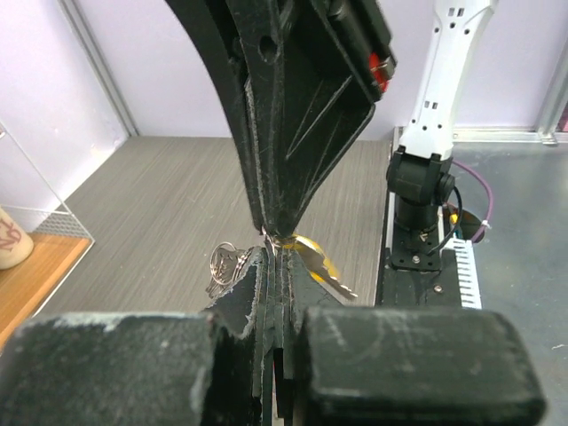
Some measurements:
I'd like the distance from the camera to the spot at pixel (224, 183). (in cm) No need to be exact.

74 centimetres

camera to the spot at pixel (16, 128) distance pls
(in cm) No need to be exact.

70 centimetres

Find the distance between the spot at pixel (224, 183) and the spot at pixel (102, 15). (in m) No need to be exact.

0.48 metres

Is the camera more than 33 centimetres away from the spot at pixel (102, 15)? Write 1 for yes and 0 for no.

1

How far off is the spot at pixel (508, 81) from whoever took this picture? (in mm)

663 millimetres

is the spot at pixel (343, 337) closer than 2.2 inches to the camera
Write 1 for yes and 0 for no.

1

